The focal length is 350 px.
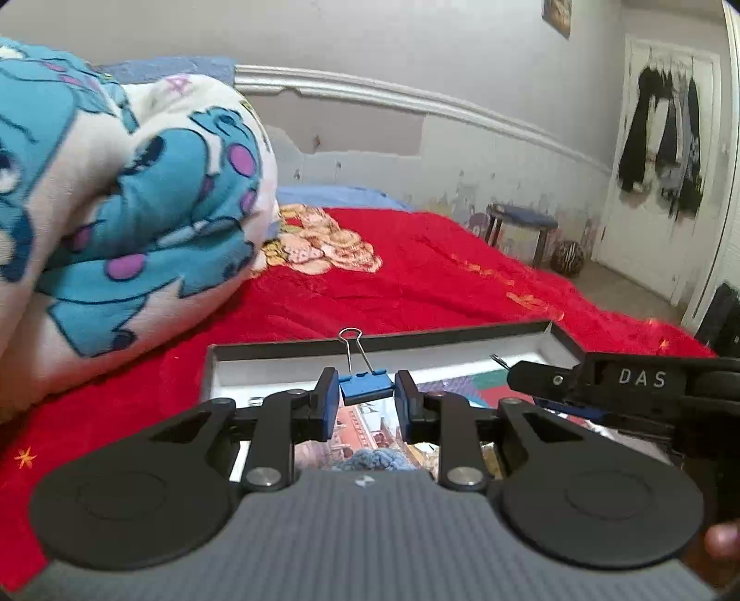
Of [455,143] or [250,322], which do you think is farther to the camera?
[455,143]

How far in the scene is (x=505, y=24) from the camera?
45.81 inches

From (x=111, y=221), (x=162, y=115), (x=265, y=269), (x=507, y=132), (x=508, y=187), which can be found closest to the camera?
(x=111, y=221)

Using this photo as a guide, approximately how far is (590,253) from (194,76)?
119.07 inches

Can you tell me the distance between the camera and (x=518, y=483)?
0.054m

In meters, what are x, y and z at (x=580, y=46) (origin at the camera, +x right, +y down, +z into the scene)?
(1.378, -1.578, 1.443)

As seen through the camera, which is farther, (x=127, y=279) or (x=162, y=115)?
(x=162, y=115)

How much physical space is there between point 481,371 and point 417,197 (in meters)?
1.177

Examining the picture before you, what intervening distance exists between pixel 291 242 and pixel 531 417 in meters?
0.473

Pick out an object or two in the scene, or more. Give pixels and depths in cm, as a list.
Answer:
- stool (526, 215): 120.3 cm
- shallow dark box (444, 338): 28.6 cm
- rolled monster-print blanket (116, 194): 22.5 cm
- blue binder clip (366, 387): 14.6 cm
- red bedspread (416, 287): 42.5 cm
- blue scrunchie (375, 460): 18.7 cm

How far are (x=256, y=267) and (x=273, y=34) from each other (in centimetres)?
87.7

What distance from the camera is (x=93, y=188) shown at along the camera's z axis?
200mm

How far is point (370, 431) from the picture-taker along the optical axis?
0.732ft

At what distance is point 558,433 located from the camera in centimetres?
7.3

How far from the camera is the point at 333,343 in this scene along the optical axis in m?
0.258

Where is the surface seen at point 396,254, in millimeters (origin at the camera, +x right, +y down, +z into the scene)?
(47, -60, 520)

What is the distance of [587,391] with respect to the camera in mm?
130

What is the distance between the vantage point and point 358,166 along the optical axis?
3.881ft
